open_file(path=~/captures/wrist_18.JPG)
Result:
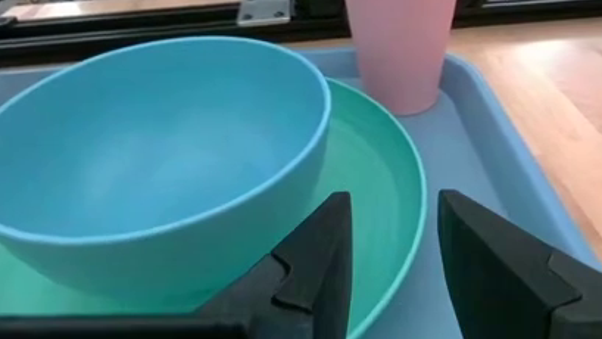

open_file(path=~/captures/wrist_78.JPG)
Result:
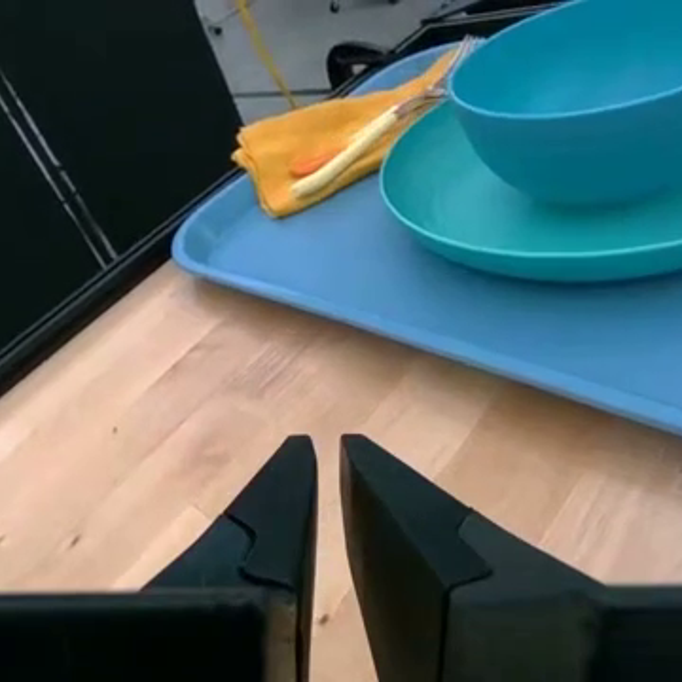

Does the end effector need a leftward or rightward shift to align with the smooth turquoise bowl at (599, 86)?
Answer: right
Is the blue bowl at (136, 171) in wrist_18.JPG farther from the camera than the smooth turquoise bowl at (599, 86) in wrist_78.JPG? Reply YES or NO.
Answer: NO.
